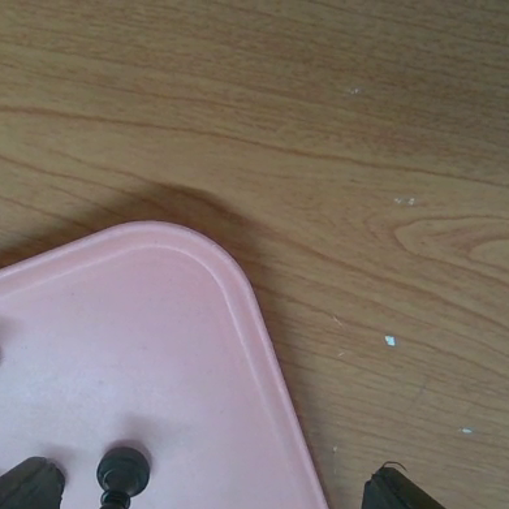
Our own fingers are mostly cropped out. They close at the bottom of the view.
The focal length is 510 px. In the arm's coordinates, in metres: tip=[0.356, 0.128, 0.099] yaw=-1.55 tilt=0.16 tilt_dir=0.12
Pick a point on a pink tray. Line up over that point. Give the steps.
Pink tray: at (128, 332)
Where the gripper would land: (220, 339)
Gap right in the image ≈ -0.032 m
Gap up in the image ≈ 0.002 m
Image right, in the arm's axes = (cos(yaw), sin(yaw)) = (cos(-1.55), sin(-1.55)) = (0.021, -1.000)
Image up, in the arm's axes = (-sin(yaw), cos(yaw)) = (1.000, 0.021)
Move = gap right × image right + gap up × image up = -0.032 × (0.021, -1.000) + 0.002 × (1.000, 0.021) = (0.001, 0.032) m
Goal = tip + move = (0.356, 0.128) + (0.001, 0.032) = (0.357, 0.160) m
Length of the move = √(0.001² + 0.032²) = 0.032 m
Lined up already (within 0.02 m)? 0.032 ≥ 0.02, so no
